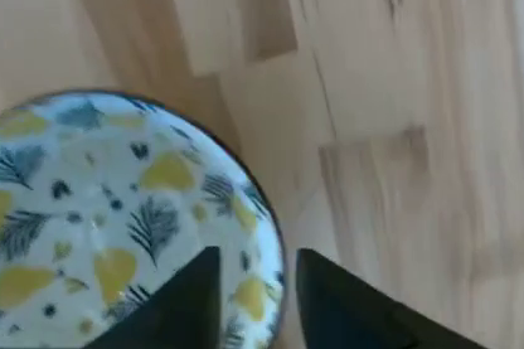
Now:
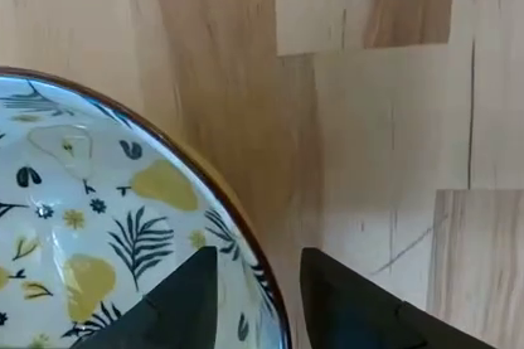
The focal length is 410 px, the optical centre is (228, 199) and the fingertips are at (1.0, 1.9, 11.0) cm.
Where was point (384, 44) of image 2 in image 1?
[259, 59]
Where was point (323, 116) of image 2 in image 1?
[233, 114]
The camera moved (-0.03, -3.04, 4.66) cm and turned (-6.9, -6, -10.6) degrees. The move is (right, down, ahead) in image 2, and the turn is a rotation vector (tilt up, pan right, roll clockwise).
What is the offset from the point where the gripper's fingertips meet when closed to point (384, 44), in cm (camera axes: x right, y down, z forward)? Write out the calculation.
In image 1: (259, 59)
Lens distortion: small
With the camera's turn undone = (259, 59) rotated by (6.9, 6, 10.6) degrees = (337, 11)
Parallax in x = 337 − 384 = -47 px
Pixels from centre = 337 − 228 = 109 px
Depth = (focal length × move right − pixels from centre × move ahead) ÷ parallax = (410 × (-0.03) − 109 × 4.66) ÷ (-47) = (-12.3 − 507.94) ÷ (-47) = -520.24 ÷ (-47) = 11.1 cm
Right of the camera = (x − centre x) × depth ÷ focal length = (384 − 228) × 11.1 ÷ 410 = 4.2 cm
Down from the camera = (y − centre y) × depth ÷ focal length = (44 − 199) × 11.1 ÷ 410 = -4.2 cm
Offset = (right, down, depth) − fingertips = (4.2, -4.2, 11.1) − (1.0, 1.9, 11.0) = (3.2, -6.1, 0.1) cm
If I closed now, would that point be between the fingertips? no
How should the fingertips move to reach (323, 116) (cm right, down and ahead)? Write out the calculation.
In image 1: (233, 114)
Lens distortion: small
With the camera's turn undone = (233, 114) rotated by (6.9, 6, 10.6) degrees = (298, 67)
Parallax in y = 67 − 116 = -49 px
Pixels from centre = 67 − 199 = -132 px
Depth = (focal length × move down − pixels from centre × move ahead) ÷ parallax = (410 × (-3.04) − (-132) × 4.66) ÷ (-49) = (-1246.4 − (-615.12)) ÷ (-49) = -631.28 ÷ (-49) = 12.9 cm
Right of the camera = (x − centre x) × depth ÷ focal length = (323 − 228) × 12.9 ÷ 410 = 3.0 cm
Down from the camera = (y − centre y) × depth ÷ focal length = (116 − 199) × 12.9 ÷ 410 = -2.6 cm
Offset = (right, down, depth) − fingertips = (3.0, -2.6, 12.9) − (1.0, 1.9, 11.0) = (2.0, -4.5, 1.9) cm
If I closed now, would that point be between the fingertips? no
